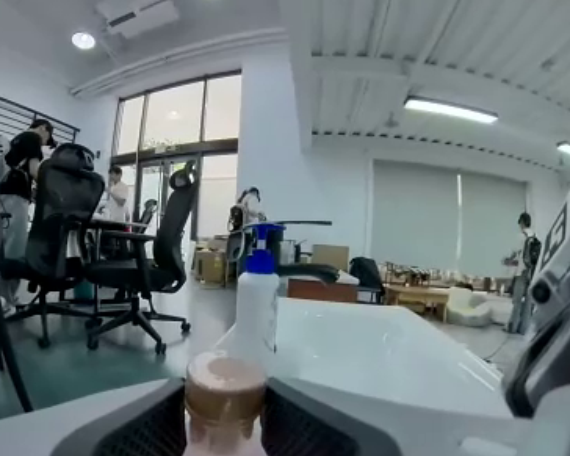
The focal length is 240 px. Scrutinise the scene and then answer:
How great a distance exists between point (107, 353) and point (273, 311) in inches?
49.27

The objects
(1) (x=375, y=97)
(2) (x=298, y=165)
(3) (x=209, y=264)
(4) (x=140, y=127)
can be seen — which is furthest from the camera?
(4) (x=140, y=127)

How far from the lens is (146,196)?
15.605 ft

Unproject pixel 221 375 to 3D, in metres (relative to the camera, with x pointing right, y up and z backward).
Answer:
(-0.023, -0.058, -0.080)

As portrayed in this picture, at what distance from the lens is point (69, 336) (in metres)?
0.934

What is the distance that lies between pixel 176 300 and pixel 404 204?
401.6cm

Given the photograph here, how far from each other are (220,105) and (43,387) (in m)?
5.506

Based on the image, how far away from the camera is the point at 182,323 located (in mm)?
1411

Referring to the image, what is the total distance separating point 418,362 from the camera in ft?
1.063

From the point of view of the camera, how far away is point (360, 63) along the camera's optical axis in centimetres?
231.1

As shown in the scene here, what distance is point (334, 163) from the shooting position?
430.6cm

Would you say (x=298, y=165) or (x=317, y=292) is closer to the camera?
(x=317, y=292)

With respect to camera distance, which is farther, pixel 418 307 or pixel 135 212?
pixel 135 212

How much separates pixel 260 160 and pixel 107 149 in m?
3.890

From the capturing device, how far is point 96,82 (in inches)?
168.08

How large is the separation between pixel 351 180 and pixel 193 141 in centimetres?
331.3

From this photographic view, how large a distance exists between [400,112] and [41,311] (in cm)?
444.0

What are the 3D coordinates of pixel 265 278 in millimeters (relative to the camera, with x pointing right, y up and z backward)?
(-19, -51, -238)

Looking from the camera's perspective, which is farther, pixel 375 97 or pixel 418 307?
pixel 418 307

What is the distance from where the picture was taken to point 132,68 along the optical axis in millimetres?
4241

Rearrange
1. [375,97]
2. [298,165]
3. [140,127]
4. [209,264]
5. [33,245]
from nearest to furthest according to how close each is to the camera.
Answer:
1. [33,245]
2. [375,97]
3. [209,264]
4. [298,165]
5. [140,127]

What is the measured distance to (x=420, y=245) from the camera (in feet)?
13.630

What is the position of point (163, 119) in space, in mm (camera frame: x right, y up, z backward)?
(-2705, 2657, -4921)
